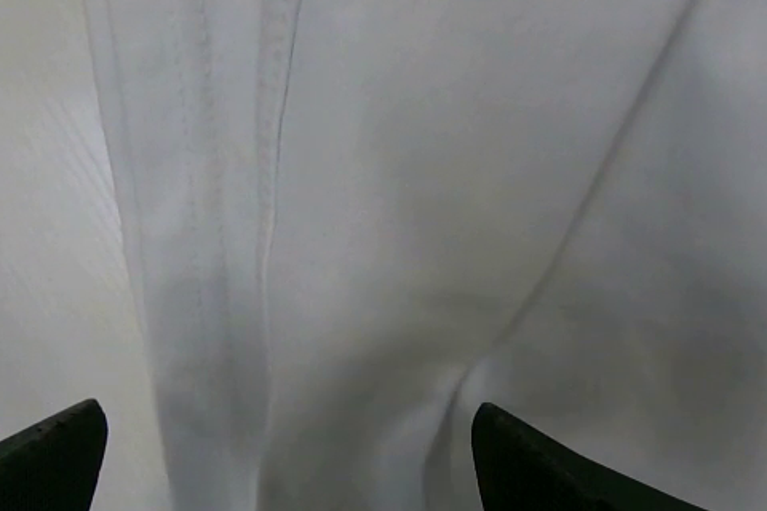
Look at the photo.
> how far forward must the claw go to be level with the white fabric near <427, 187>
Along where the gripper points, the separation between its tips and the white fabric near <427, 187> is 3.0 cm.
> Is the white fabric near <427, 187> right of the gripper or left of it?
The side of the gripper that the white fabric near <427, 187> is on is the right.
